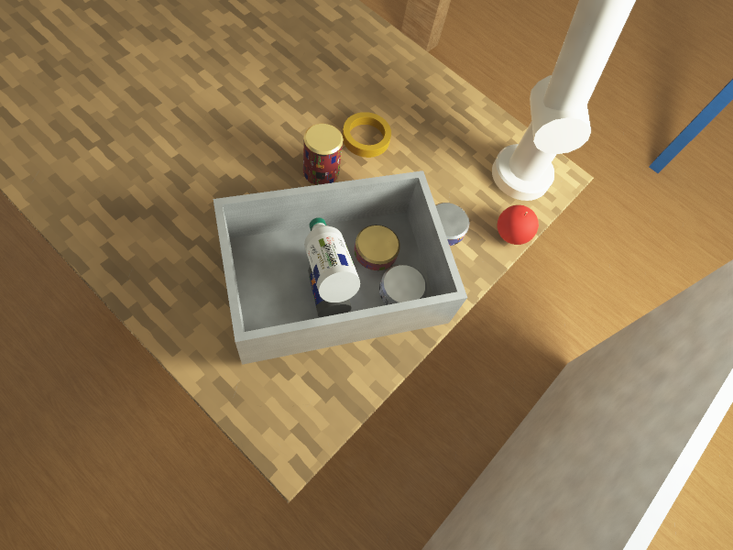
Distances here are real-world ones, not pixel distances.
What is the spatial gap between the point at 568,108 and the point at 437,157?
0.307 meters

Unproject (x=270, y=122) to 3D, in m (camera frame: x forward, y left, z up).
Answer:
(1.153, 0.205, 0.327)

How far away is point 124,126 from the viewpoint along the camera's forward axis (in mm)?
1104

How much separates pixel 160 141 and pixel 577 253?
4.828ft

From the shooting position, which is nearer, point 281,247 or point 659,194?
point 281,247

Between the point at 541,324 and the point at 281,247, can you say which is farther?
the point at 541,324

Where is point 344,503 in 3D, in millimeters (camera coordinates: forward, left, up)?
(1495, 62, -635)

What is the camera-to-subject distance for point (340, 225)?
106.0 centimetres

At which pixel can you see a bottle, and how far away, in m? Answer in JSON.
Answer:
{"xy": [331, 262], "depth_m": 0.852}

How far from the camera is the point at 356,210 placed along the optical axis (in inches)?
40.93

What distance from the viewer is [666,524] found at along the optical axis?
5.168 ft

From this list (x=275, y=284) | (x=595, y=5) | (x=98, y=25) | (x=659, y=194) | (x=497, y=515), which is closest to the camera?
(x=595, y=5)

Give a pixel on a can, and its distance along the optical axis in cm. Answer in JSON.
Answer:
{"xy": [377, 247], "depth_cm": 100.8}

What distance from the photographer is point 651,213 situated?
207.2 centimetres

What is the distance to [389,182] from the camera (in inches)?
38.60

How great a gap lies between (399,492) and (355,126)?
1011mm

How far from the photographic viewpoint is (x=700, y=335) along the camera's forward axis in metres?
0.920

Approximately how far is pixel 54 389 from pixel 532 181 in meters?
1.402

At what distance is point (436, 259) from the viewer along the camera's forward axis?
96.8cm
